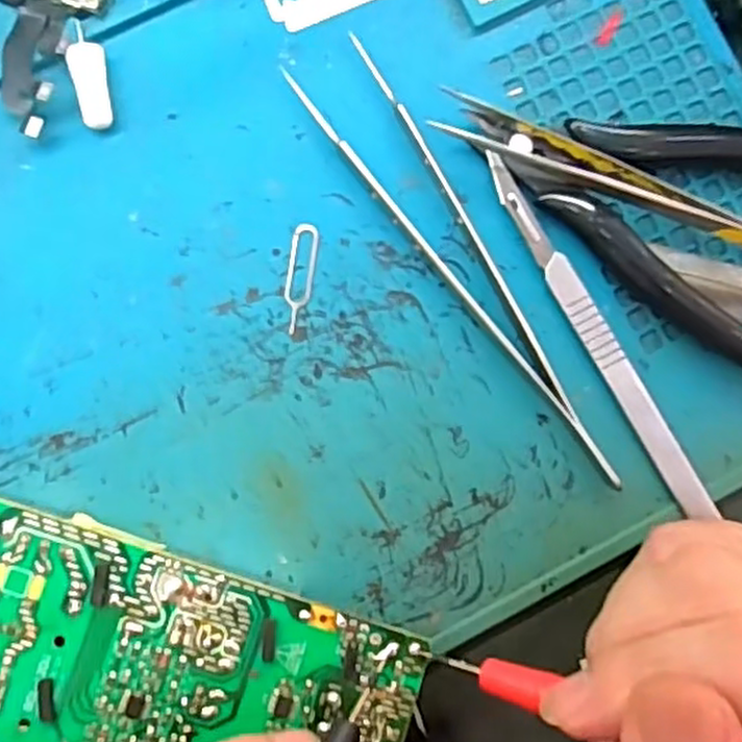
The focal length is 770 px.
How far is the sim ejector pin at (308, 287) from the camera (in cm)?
22.9
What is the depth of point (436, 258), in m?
0.224
